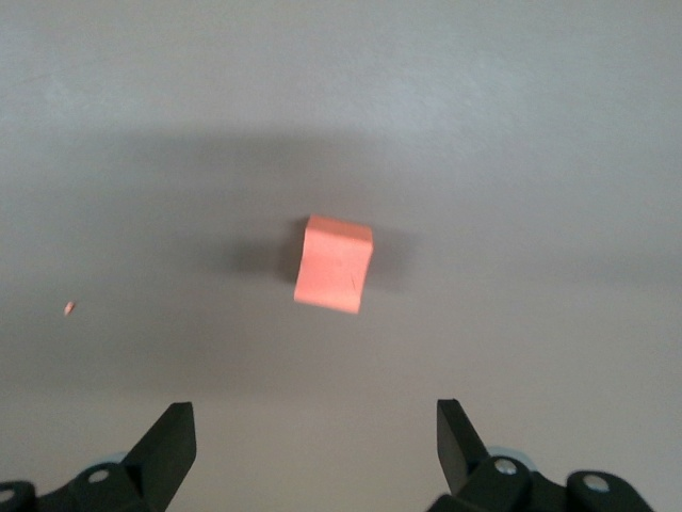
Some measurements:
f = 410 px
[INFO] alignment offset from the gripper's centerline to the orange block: right 0 centimeters; up 3 centimeters
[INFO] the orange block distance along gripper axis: 20 centimeters
